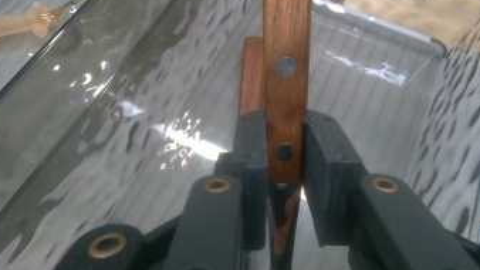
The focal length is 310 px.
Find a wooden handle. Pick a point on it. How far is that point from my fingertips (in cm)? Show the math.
Where the fingertips would meet: at (281, 133), depth: about 11.2 cm
Wooden handle: at (291, 44), depth: about 8.0 cm
Forward = object depth - fingertip depth = 8.0 - 11.2 = -3.2 cm
Right of the fingertips: about 0.0 cm
Down from the fingertips: about -2.5 cm
Total distance = sqrt(forward^2 + right^2 + down^2) = sqrt((-3.2)^2 + 0.0^2 + (-2.5)^2) = 4.1 cm
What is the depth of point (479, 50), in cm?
16.7
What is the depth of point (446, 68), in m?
0.209
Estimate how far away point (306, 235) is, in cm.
17.7
